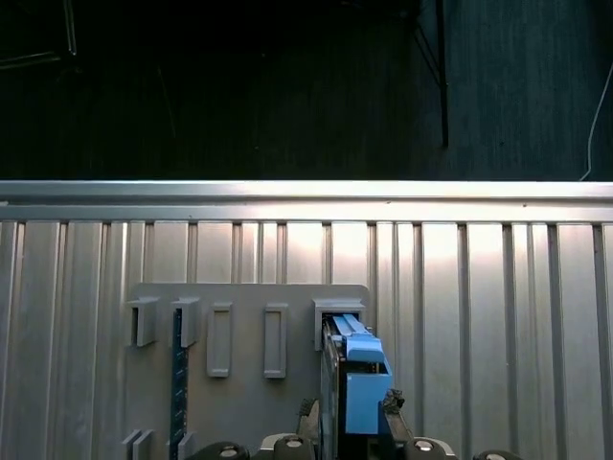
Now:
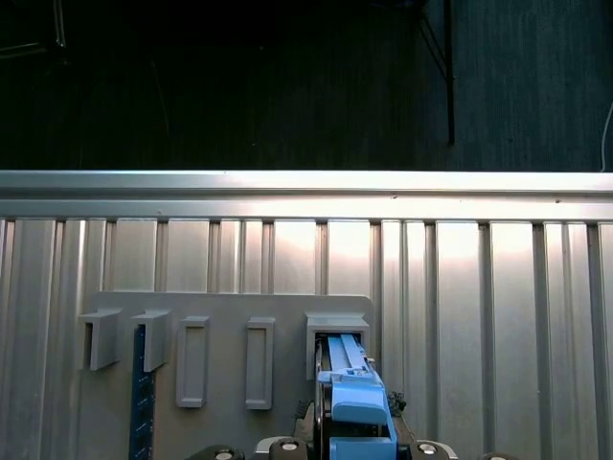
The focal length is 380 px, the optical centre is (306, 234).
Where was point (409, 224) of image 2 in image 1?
[400, 225]
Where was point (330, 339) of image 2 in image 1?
[335, 317]
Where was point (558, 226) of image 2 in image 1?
[524, 227]
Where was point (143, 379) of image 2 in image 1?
[180, 353]
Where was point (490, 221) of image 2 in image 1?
[467, 223]
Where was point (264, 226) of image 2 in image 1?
[279, 227]
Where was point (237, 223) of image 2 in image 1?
[255, 225]
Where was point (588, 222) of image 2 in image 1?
[549, 223]
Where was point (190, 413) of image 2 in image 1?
[218, 381]
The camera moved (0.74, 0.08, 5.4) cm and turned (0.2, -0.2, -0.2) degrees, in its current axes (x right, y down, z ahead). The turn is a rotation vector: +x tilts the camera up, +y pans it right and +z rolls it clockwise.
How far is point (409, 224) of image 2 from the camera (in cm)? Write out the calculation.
Match in image 1: (400, 225)
Lens distortion: small
Without the rotation = (400, 225) rotated by (-0.2, 0.2, 0.2) degrees = (401, 227)
Shift in x = 401 − 409 = -8 px, too small to triangulate
Depth ≈ 27.7 cm
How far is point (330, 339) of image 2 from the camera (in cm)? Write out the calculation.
Match in image 1: (335, 317)
Lens distortion: small
Without the rotation = (335, 317) rotated by (-0.2, 0.2, 0.2) degrees = (336, 319)
Shift in y = 319 − 339 = -20 px
Pixels from centre = 319 − 234 = 85 px
Depth = (focal length × move down − pixels from centre × move ahead) / shift = (380 × 0.08 − 85 × 5.4) / (-20) = (30.4 − 459) / (-20) = -428.6 / (-20) = 21.4 cm
